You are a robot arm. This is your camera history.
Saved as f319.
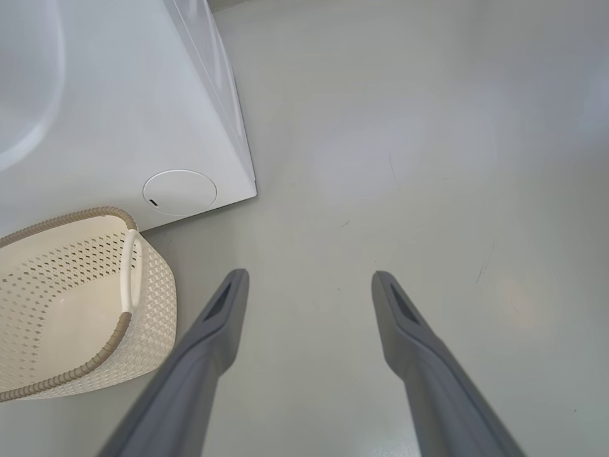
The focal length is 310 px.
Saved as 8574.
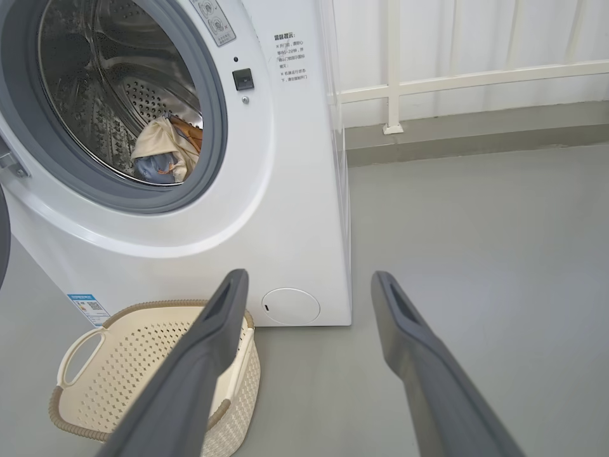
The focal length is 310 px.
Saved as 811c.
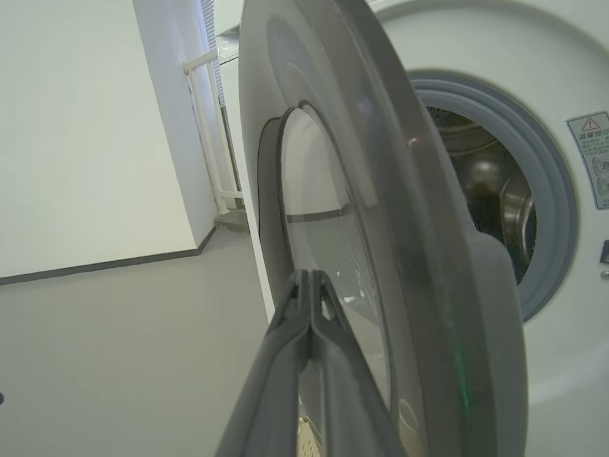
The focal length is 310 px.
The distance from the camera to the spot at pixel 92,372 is 34.1 in.
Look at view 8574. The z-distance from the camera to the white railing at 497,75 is 40.8 in.
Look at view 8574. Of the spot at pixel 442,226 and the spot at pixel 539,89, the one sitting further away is the spot at pixel 539,89.
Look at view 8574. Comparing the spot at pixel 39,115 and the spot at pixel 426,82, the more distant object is the spot at pixel 426,82.
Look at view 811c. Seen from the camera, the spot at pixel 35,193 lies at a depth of 65.8 in.
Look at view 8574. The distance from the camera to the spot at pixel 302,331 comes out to 23.5 in.
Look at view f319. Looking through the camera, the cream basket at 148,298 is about 14.4 in away.
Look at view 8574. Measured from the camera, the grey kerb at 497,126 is 43.8 in away.
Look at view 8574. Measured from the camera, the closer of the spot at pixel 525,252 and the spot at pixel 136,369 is the spot at pixel 136,369.
